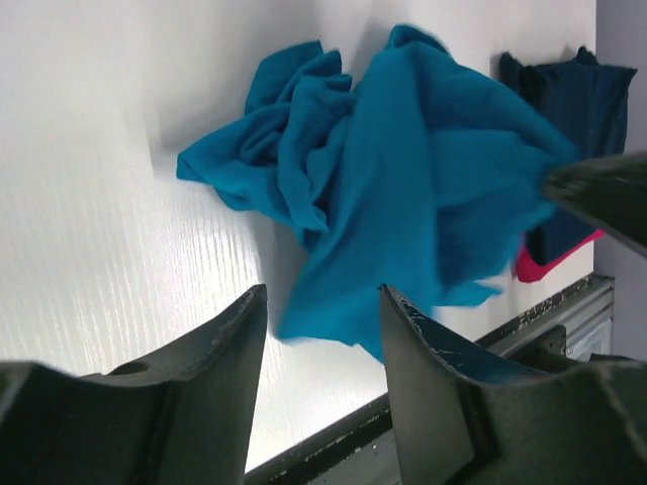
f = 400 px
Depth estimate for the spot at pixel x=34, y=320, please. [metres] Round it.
0.20 m.
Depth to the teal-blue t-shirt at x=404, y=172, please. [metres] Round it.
0.23 m.
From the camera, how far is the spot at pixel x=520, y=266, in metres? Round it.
0.48 m.
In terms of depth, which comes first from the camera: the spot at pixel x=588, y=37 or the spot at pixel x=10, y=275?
The spot at pixel x=10, y=275.
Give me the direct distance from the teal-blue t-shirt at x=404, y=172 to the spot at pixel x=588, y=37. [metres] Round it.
0.55 m.
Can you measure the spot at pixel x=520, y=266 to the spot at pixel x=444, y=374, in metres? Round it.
0.47 m.
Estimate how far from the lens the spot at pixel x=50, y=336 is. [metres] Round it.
0.21 m.
